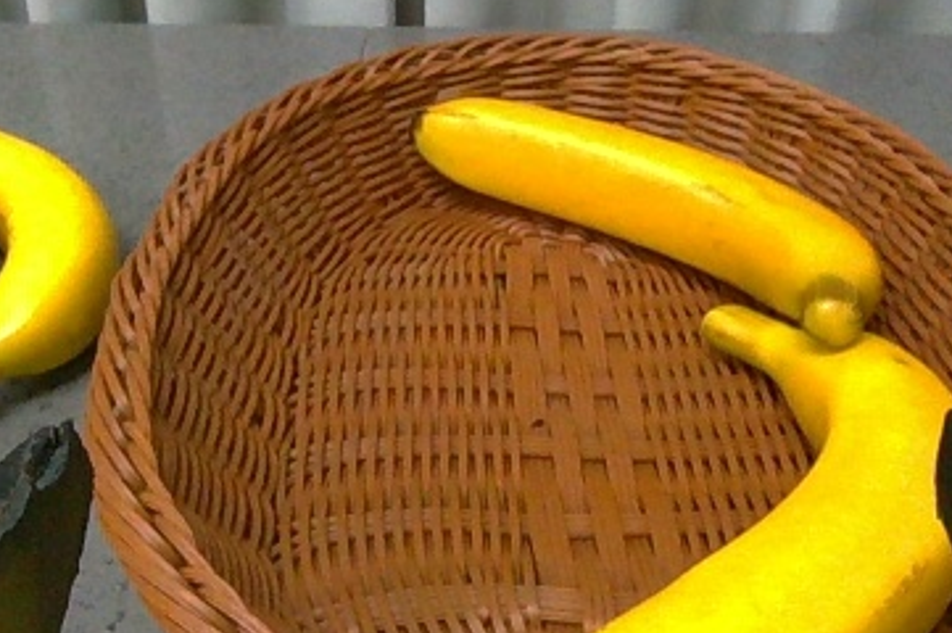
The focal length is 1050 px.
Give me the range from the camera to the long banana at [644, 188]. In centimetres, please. Depth: 37.2 centimetres.
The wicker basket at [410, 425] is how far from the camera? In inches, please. Its depth is about 12.6 inches.
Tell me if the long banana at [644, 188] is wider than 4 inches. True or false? false
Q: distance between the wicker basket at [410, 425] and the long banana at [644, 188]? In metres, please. Around 0.123 metres, point to point.
